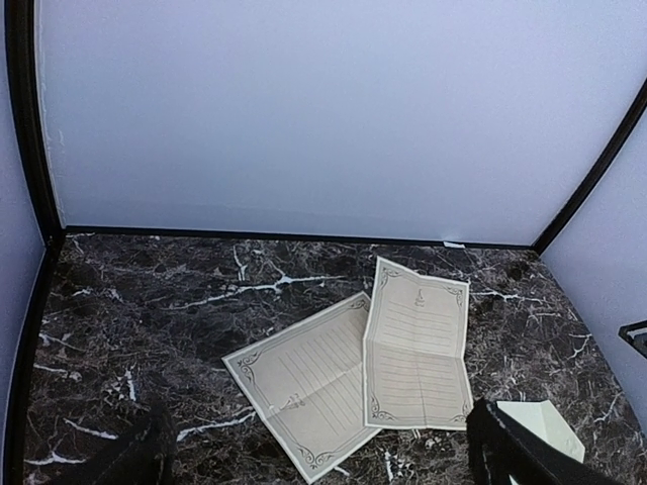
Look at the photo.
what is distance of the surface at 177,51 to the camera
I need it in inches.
Close to 14.2 in.
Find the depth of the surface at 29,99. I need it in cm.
Its depth is about 31.3 cm.
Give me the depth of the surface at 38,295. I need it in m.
The camera is 0.369 m from the surface at 38,295.
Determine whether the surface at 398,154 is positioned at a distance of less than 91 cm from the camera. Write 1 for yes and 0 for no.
1
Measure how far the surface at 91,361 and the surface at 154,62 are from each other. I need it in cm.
About 37.4 cm, straight-line.
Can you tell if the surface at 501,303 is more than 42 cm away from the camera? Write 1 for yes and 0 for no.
1
